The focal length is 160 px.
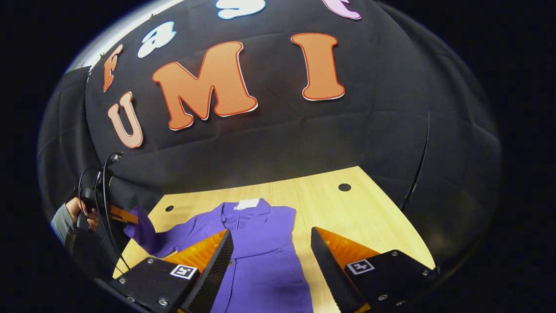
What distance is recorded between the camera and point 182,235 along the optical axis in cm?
43.6

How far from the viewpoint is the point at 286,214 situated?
0.507m

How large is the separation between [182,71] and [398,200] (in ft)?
4.216

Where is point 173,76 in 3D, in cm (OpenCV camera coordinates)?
(-34.8, -32.5, 38.8)

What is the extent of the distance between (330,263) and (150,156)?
0.810 m

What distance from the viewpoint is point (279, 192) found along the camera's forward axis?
665 mm

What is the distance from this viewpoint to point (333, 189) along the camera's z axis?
614 millimetres

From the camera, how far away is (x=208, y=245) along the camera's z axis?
100 mm

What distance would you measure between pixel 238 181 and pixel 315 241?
0.644 metres

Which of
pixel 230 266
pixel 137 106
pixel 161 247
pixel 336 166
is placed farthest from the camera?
pixel 336 166

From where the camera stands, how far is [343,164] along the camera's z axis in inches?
28.61

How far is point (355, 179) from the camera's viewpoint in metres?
0.650

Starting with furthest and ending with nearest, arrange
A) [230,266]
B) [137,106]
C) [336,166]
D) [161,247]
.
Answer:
[336,166] → [137,106] → [161,247] → [230,266]

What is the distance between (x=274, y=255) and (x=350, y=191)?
403 millimetres

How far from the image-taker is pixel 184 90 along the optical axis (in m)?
0.428

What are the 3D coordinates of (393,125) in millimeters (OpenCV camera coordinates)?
(539, -174, 581)

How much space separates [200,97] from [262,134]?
0.274m

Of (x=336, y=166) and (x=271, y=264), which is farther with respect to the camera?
(x=336, y=166)

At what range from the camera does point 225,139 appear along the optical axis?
573mm

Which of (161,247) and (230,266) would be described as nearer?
(230,266)

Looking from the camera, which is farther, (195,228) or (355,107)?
(355,107)

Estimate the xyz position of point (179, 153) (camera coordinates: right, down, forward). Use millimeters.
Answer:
(-424, -23, 586)

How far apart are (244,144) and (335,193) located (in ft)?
1.386
